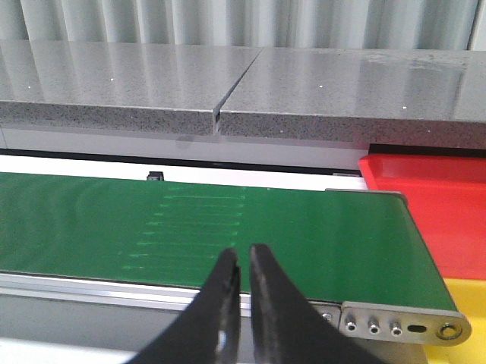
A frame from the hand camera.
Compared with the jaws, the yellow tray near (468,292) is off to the right.
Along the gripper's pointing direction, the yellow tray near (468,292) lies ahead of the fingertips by 0.169 metres.
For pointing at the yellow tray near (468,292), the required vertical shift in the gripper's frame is down.
